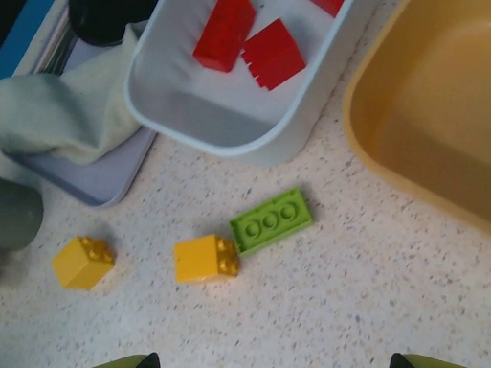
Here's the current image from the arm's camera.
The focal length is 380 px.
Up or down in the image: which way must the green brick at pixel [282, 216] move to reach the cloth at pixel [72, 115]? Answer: up
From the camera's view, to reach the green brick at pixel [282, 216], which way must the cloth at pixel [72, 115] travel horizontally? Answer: right
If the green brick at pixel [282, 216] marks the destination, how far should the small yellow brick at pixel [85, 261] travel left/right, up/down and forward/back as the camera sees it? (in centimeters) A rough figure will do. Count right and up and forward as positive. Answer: (+17, +4, -4)
